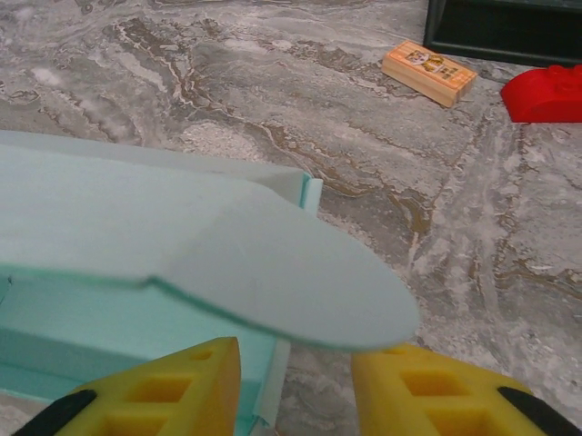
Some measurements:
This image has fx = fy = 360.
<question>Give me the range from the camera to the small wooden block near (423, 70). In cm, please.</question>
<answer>24.5</answer>
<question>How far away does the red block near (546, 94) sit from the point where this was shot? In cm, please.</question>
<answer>22.3</answer>
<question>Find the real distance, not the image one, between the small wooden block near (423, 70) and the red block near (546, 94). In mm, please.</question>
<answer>78</answer>
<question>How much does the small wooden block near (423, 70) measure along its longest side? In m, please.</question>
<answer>0.062</answer>
